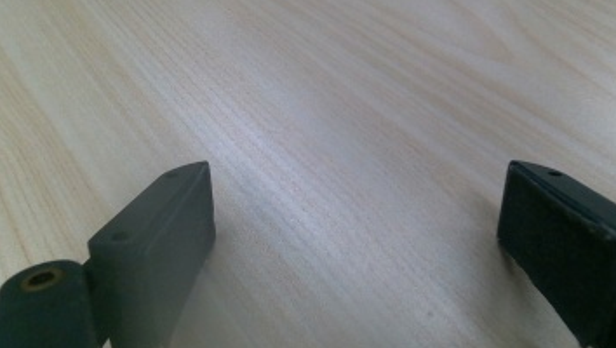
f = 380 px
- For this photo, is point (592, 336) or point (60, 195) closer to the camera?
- point (592, 336)
